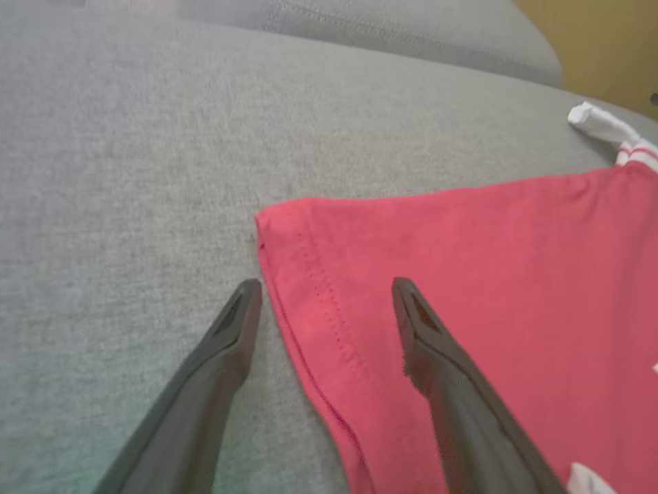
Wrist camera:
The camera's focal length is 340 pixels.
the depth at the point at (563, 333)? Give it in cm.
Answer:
about 13.5 centimeters
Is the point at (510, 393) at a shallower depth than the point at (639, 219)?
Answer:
yes
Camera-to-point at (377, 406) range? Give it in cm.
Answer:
about 9.8 centimeters
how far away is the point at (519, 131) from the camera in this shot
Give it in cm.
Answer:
about 24.0 centimeters
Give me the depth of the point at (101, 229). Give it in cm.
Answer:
about 10.7 centimeters
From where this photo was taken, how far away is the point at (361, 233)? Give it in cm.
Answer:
about 13.4 centimeters
